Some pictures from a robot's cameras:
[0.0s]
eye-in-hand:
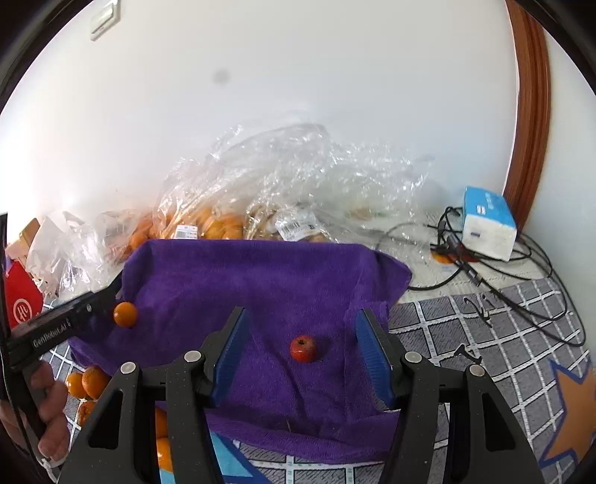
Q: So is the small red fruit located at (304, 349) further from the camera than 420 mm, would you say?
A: Nope
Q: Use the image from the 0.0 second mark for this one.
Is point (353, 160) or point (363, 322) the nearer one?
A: Point (363, 322)
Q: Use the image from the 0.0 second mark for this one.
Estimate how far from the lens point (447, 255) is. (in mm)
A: ~274 mm
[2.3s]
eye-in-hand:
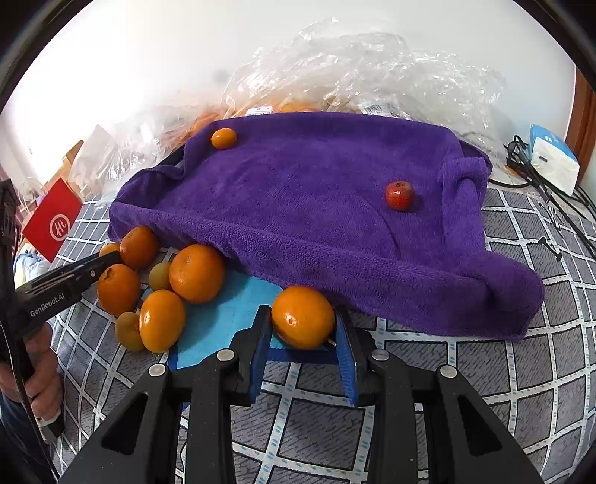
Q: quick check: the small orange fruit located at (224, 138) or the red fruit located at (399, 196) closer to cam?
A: The red fruit
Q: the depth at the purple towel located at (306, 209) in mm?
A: ~177 mm
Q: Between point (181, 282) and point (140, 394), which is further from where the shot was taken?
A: Point (181, 282)
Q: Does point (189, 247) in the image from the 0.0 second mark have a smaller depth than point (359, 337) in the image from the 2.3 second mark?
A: Nope
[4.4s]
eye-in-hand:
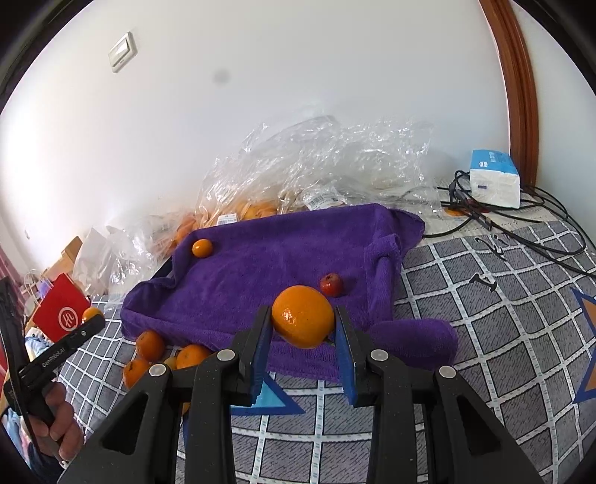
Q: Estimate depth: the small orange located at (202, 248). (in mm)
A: ~355 mm
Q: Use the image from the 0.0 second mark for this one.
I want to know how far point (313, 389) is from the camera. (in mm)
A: ~160 mm
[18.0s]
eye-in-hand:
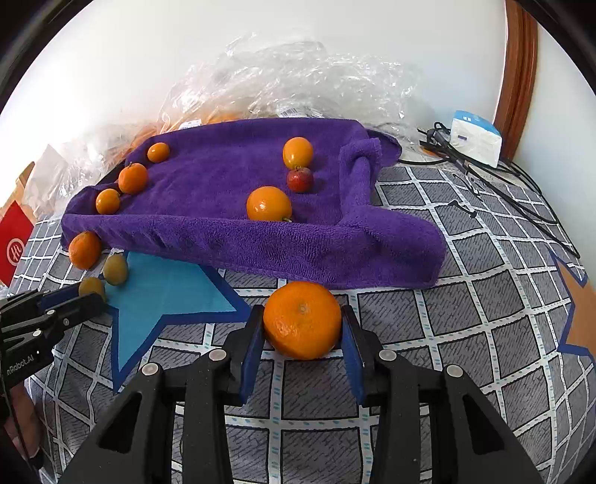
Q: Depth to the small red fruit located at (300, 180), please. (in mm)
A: ~183 mm
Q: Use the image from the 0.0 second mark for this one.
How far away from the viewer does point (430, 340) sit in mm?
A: ~180 mm
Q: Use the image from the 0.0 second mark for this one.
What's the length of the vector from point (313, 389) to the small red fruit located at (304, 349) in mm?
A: ~35 mm
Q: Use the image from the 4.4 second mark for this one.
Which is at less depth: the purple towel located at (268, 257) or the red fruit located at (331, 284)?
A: The red fruit
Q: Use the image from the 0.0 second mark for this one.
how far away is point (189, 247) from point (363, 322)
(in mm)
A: ~272 mm
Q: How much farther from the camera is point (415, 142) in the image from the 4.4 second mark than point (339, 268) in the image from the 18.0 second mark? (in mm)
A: 176 mm
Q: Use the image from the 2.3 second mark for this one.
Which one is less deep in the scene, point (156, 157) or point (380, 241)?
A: Point (380, 241)
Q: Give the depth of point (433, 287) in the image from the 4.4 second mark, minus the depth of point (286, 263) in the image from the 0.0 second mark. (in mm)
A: -75 mm
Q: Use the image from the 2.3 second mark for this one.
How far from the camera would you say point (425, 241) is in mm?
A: ~140 mm
